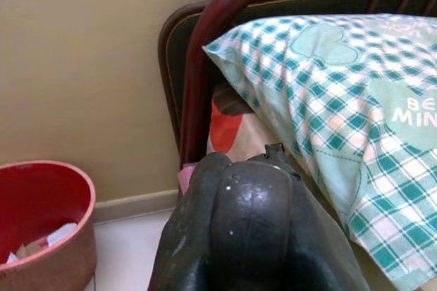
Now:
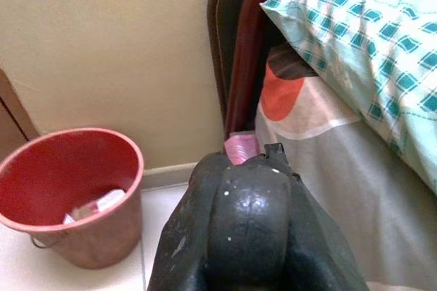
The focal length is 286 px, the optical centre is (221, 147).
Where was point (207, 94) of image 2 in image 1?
[162, 126]
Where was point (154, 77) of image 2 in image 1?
[108, 110]
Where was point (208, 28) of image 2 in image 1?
[159, 65]
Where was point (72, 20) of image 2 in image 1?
[21, 55]
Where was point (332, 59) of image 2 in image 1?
[262, 100]
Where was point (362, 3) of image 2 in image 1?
[283, 53]
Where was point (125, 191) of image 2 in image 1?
[77, 224]
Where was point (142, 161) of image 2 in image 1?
[94, 193]
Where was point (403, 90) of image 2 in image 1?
[313, 130]
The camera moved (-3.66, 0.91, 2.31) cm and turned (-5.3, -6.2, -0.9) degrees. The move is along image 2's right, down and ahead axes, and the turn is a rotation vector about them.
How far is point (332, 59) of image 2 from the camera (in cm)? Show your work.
Same point in image 1: (262, 100)
Lens distortion: small
With the camera's turn undone = (262, 100) rotated by (5.3, 6.2, 0.9) degrees = (296, 72)
Shift in x = 296 - 332 = -36 px
Pixels from centre = 296 - 221 = 75 px
Depth = (focal length * move right - pixels from centre * move ahead) / shift = (286 * (-3.66) - 75 * 2.31) / (-36) = (-1046.76 - 173.25) / (-36) = -1220.01 / (-36) = 33.9 cm
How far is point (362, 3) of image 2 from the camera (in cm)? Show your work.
Same point in image 1: (283, 53)
Lens distortion: small
With the camera's turn undone = (283, 53) rotated by (5.3, 6.2, 0.9) degrees = (321, 20)
Shift in x = 321 - 362 = -41 px
Pixels from centre = 321 - 221 = 100 px
Depth = (focal length * move right - pixels from centre * move ahead) / shift = (286 * (-3.66) - 100 * 2.31) / (-41) = (-1046.76 - 231) / (-41) = -1277.76 / (-41) = 31.2 cm
